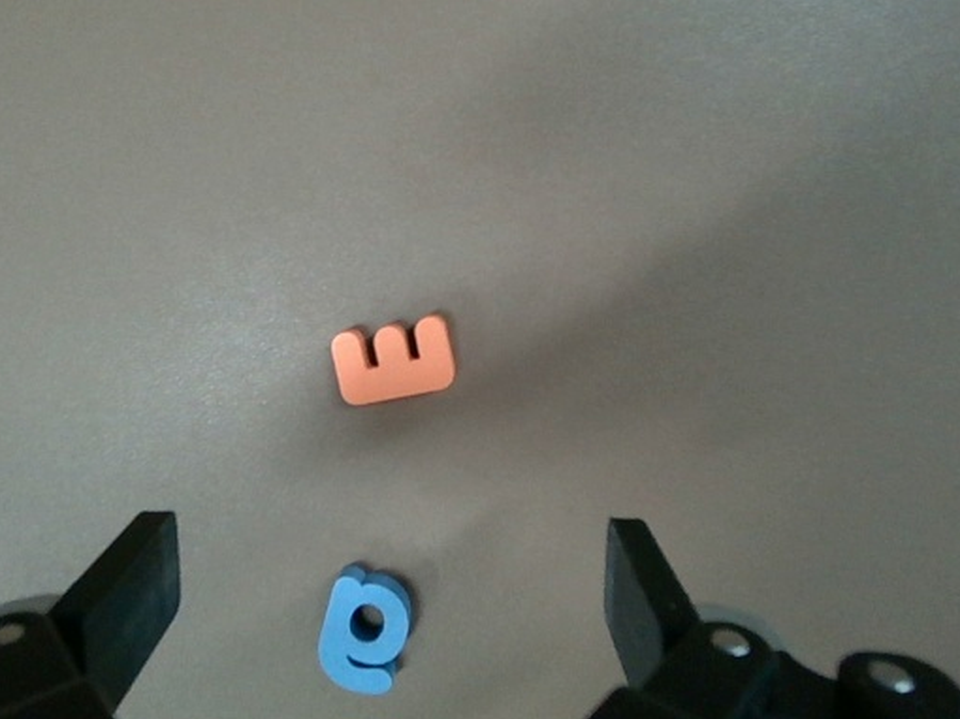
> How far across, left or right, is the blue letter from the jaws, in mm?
Left: 12mm
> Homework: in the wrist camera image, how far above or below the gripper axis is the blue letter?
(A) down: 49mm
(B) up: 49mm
(A)
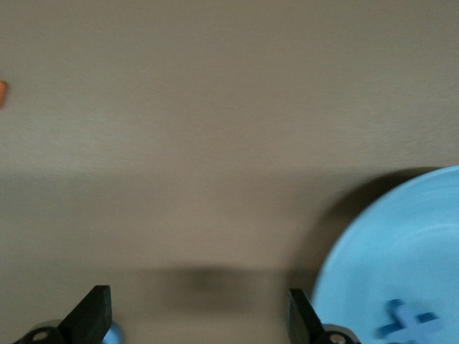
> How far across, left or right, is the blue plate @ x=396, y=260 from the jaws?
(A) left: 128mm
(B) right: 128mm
(B)
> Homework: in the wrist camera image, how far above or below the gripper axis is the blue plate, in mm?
Up: 12mm
